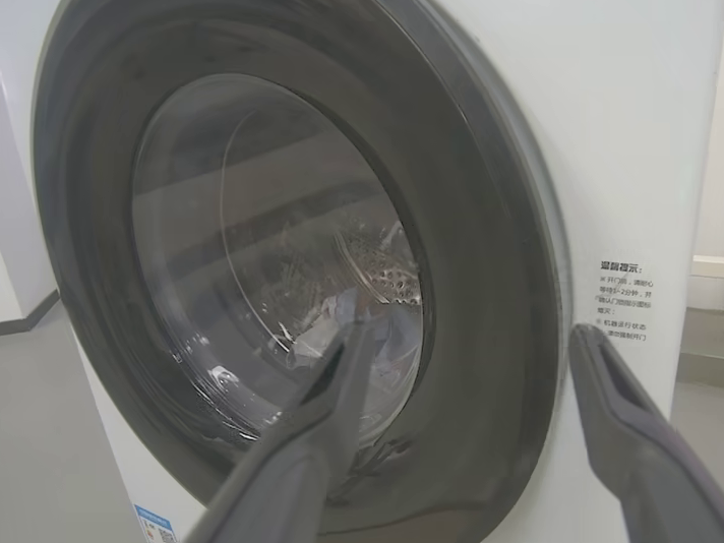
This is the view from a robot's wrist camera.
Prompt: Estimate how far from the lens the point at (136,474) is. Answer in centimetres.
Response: 61.1 centimetres from the camera.

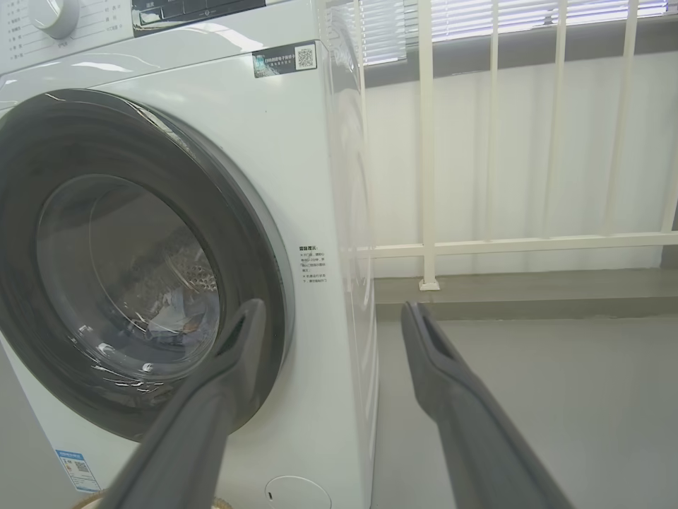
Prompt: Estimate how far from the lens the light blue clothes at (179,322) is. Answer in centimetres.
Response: 53.0 centimetres from the camera.

